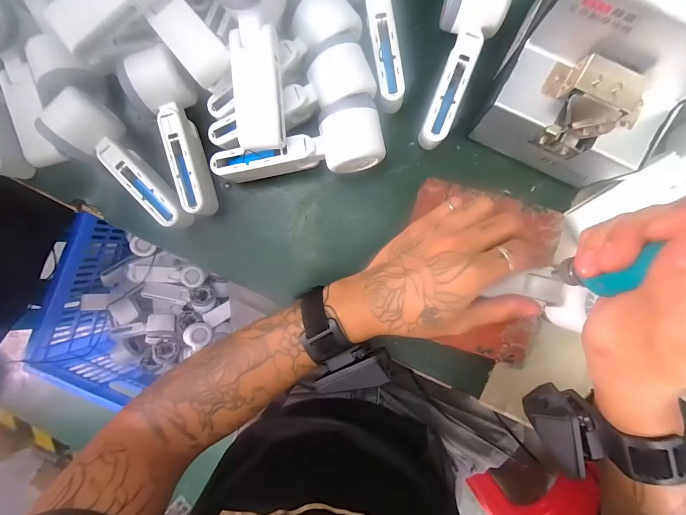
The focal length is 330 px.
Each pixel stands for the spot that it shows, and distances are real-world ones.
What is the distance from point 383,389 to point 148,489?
32.5cm

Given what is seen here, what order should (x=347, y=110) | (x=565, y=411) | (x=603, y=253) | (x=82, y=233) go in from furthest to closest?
(x=82, y=233) → (x=347, y=110) → (x=565, y=411) → (x=603, y=253)

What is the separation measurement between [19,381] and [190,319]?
63.5 centimetres

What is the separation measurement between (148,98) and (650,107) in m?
0.433

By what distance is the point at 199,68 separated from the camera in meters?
0.293

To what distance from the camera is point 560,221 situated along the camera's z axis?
0.294 m

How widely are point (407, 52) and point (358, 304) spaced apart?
255 mm

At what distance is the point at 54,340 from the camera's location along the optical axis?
27.63 inches

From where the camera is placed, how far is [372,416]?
0.451m

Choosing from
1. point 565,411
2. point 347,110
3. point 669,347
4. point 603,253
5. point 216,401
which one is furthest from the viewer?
point 347,110

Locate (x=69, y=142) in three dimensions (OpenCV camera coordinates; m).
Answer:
(-0.255, -0.107, 0.308)

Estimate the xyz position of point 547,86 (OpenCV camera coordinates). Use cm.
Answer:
(16.0, -13.3, 25.7)

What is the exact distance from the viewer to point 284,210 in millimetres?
357

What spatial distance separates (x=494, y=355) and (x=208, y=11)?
420 mm

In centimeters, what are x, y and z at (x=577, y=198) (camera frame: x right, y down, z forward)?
(23.3, -5.8, 32.8)

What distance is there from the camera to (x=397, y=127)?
0.344 meters

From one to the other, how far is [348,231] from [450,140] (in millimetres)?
142

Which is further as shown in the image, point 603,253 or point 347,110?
point 347,110

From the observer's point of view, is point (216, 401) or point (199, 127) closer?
point (216, 401)

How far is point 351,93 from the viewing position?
31.0cm

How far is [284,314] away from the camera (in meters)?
0.288

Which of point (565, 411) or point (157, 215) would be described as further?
point (157, 215)

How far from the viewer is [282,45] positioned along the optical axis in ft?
1.004
